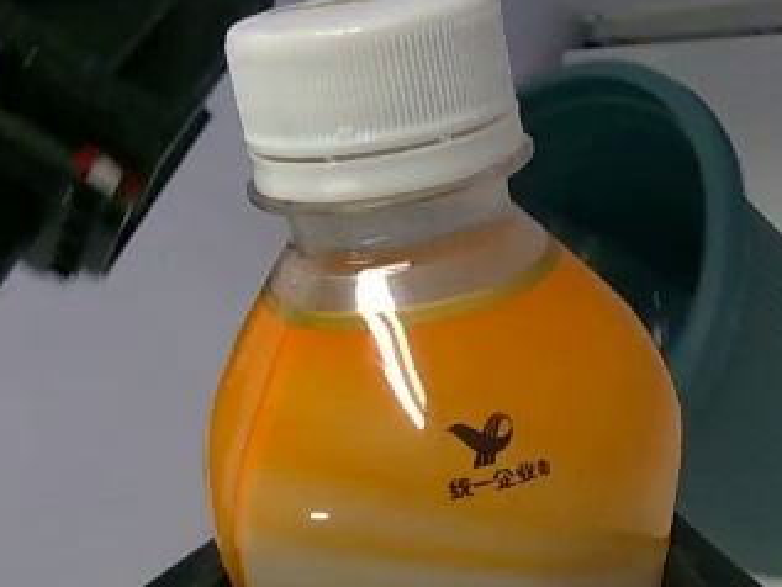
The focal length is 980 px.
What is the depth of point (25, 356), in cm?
66.6
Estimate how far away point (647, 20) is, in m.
0.809
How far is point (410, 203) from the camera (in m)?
0.102
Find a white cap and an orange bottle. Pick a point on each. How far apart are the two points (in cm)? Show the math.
White cap: at (376, 94), depth ≈ 9.7 cm
Orange bottle: at (447, 425), depth ≈ 10.2 cm
Gap in the image plane ≈ 3.4 cm
Depth gap = 10.2 - 9.7 = 0.5 cm
Straight-line distance = sqrt(gap in the image plane^2 + depth gap^2) = sqrt(3.4^2 + 0.5^2) = 3.4 cm
